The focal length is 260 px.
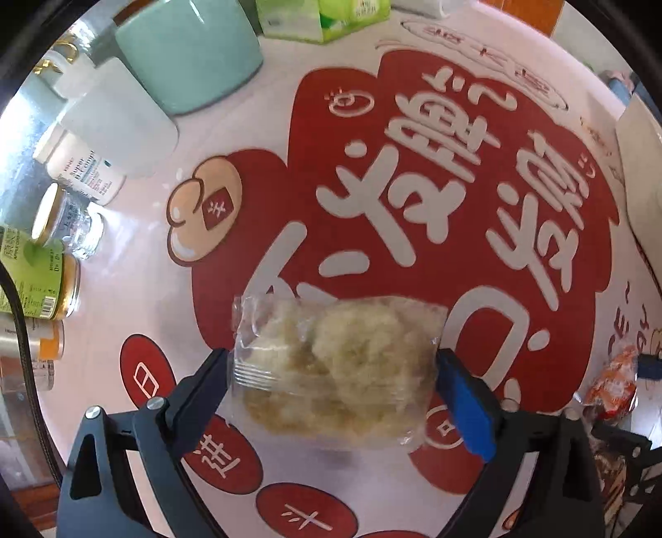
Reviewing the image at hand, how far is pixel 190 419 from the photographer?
0.068 meters

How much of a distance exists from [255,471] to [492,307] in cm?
15.9

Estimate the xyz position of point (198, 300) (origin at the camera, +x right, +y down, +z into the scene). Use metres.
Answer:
(-0.075, 0.011, 0.133)

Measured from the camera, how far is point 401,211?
12.8 centimetres

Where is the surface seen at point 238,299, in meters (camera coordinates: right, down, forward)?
(-0.048, 0.010, 0.130)

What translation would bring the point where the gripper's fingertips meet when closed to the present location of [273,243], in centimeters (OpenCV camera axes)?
(-3.0, -5.5, 0.3)

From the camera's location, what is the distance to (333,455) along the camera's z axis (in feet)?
0.357

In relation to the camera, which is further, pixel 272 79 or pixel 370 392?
pixel 272 79

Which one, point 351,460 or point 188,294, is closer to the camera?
point 351,460

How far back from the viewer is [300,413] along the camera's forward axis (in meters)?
0.090

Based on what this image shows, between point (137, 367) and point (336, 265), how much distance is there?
15.2 centimetres

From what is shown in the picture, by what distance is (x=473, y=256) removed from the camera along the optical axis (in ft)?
0.391

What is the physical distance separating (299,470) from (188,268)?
13.2cm

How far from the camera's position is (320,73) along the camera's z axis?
15.8cm

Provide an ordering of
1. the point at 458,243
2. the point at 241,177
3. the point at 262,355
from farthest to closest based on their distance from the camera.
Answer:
the point at 241,177, the point at 458,243, the point at 262,355

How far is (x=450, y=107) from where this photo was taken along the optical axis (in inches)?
5.47

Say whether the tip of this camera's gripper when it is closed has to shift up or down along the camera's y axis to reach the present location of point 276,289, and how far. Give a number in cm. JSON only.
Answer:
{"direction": "up", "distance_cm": 3.0}

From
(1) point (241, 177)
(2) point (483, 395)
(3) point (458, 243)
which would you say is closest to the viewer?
(2) point (483, 395)

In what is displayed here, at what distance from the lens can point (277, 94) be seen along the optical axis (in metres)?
0.158

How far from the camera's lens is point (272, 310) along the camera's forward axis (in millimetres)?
103

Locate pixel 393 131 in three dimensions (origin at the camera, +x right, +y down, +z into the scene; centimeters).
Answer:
(4.1, -9.5, 13.9)

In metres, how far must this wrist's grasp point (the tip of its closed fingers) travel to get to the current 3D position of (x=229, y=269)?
0.069

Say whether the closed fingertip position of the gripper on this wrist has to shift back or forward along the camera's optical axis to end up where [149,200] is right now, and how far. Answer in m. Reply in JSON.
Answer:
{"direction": "forward", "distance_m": 0.023}

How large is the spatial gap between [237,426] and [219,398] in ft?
0.125

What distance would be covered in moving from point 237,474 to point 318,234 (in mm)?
149

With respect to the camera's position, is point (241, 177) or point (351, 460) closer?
point (351, 460)

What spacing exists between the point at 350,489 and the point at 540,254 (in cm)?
17.3
